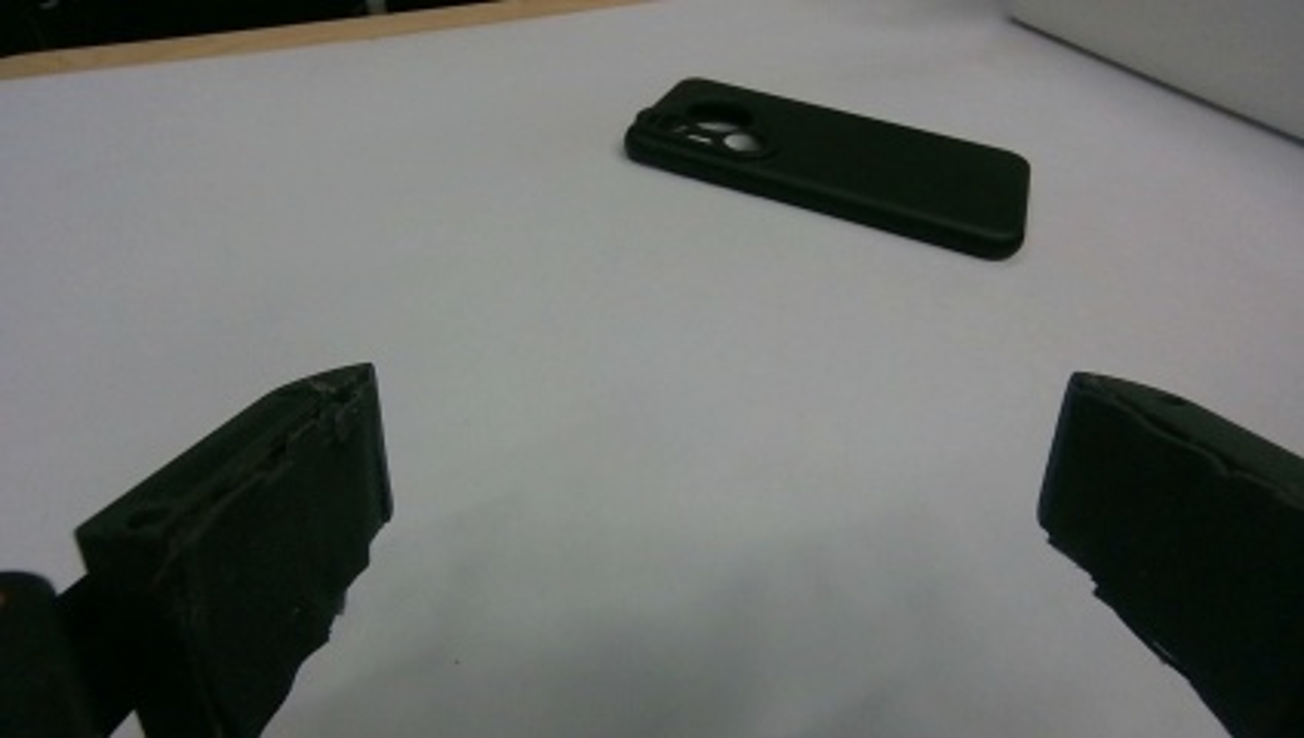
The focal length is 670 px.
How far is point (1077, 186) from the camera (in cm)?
29.3
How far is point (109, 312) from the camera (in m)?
0.206
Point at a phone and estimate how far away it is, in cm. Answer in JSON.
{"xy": [927, 186], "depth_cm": 26.6}
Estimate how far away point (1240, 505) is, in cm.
6.4
